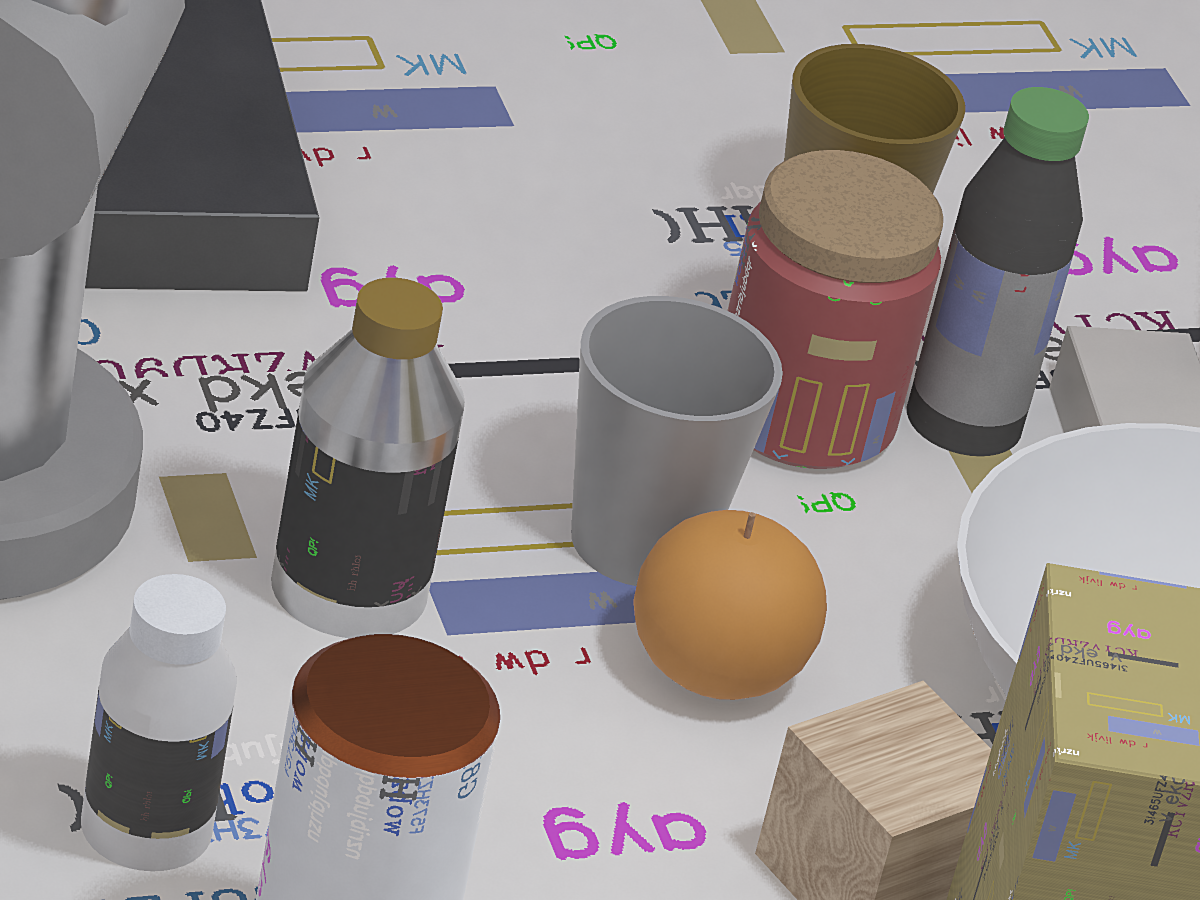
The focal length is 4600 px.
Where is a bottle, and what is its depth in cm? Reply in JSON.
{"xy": [1002, 281], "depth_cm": 174.5}
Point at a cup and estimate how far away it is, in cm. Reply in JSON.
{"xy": [662, 422], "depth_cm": 163.7}
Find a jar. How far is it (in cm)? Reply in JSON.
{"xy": [838, 300], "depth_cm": 171.5}
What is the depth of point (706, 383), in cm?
170.5
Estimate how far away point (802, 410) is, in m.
1.747
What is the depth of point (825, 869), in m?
1.559
